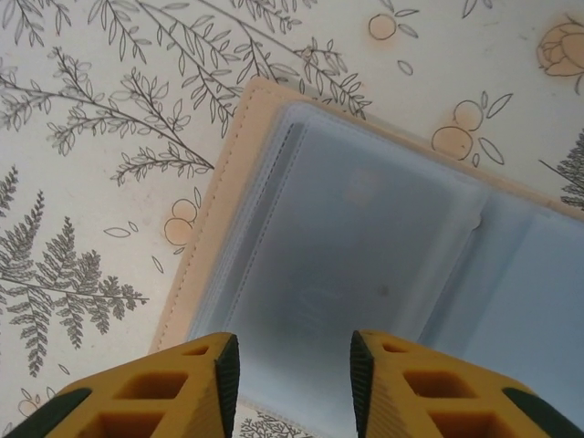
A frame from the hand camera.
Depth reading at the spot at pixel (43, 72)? roughly 4.8 inches
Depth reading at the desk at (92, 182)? roughly 4.9 inches
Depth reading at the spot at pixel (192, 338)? roughly 4.9 inches
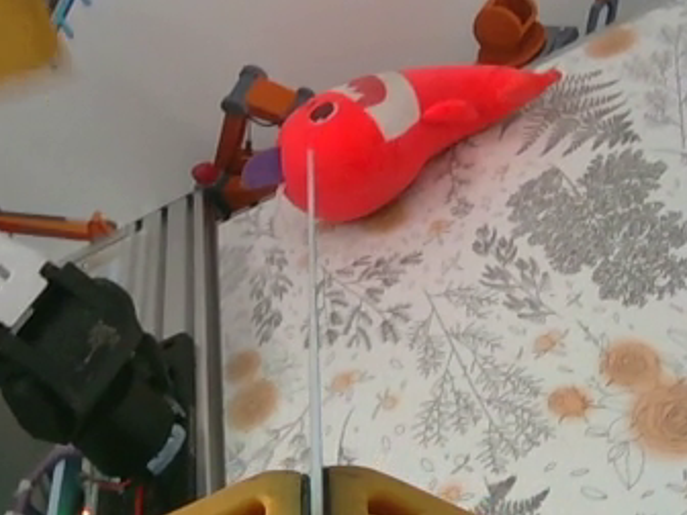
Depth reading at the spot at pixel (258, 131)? roughly 30.4 inches
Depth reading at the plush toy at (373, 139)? roughly 22.8 inches
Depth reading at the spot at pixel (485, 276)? roughly 21.2 inches
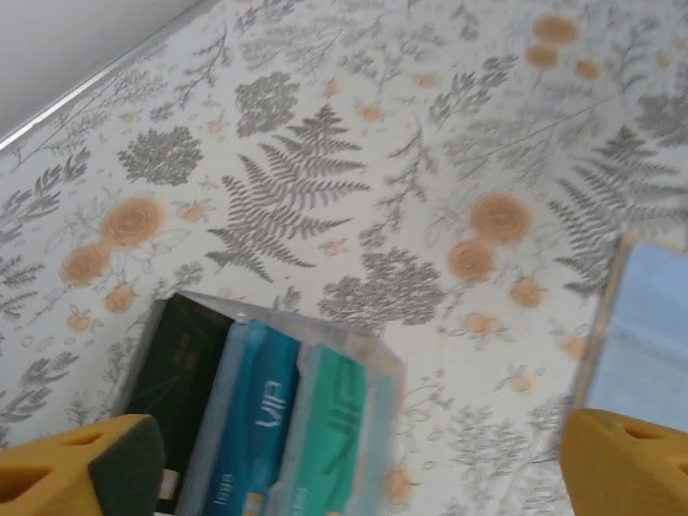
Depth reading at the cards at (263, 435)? roughly 8.6 inches
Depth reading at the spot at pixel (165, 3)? roughly 19.1 inches
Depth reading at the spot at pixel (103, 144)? roughly 14.6 inches
